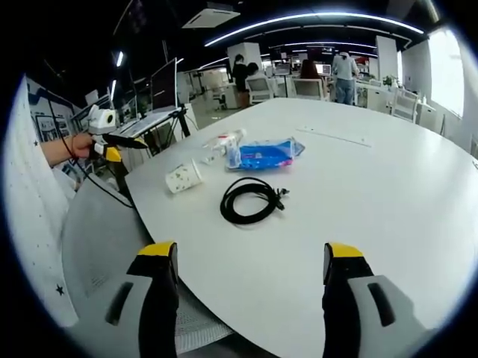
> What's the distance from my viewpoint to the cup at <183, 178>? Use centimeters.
34.3 centimeters
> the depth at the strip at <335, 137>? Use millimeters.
470 millimeters
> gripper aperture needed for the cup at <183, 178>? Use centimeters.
5.7 centimeters
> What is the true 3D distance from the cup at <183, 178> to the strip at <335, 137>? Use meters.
0.489 meters
